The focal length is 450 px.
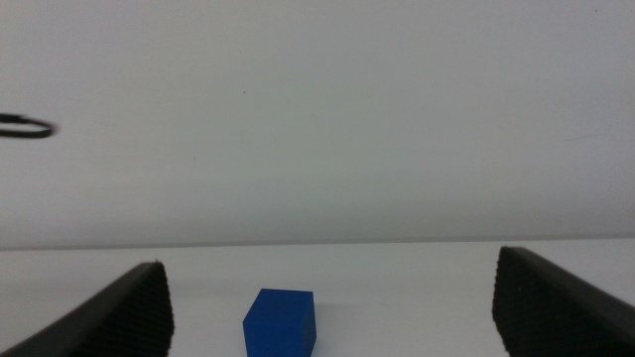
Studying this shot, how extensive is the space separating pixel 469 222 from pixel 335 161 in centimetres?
21.3

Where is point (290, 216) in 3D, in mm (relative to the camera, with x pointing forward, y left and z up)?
(660, 31, -53)

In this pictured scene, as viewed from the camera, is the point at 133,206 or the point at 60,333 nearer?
the point at 60,333

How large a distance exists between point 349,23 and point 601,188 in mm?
412

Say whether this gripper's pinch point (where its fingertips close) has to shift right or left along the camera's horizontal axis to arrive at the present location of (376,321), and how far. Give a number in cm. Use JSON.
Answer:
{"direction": "right", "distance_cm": 5.7}

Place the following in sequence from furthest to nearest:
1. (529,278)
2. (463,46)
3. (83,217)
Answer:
(83,217) > (463,46) > (529,278)

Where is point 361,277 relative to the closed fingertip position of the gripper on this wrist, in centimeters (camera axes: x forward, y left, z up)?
(40.5, -5.2, -8.1)

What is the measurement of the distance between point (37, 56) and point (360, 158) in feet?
1.501

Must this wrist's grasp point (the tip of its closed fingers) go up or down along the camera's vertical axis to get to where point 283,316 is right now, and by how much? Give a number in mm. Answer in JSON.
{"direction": "down", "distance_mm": 83}

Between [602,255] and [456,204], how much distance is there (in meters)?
0.182

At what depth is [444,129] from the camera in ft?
1.979

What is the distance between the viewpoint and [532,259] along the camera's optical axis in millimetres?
115

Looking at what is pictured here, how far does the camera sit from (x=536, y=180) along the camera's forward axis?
620 mm

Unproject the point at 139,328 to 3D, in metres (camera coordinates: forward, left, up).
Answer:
(0.097, 0.037, -0.032)

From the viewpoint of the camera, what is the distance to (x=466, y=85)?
0.582 meters

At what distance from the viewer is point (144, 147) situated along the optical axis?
2.093ft

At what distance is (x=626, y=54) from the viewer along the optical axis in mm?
556

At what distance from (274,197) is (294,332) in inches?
11.82

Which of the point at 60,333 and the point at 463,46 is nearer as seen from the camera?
the point at 60,333

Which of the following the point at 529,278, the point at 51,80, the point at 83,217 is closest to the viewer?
the point at 529,278

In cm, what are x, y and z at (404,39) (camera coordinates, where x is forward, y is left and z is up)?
(56.7, -11.8, 17.9)

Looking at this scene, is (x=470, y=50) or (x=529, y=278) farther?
(x=470, y=50)

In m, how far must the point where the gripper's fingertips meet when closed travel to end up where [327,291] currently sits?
0.390

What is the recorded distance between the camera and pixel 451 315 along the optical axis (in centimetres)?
44.7

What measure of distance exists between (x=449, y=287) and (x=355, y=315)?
11.8cm

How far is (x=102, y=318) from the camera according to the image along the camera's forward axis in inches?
3.31

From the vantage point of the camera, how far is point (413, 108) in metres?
0.596
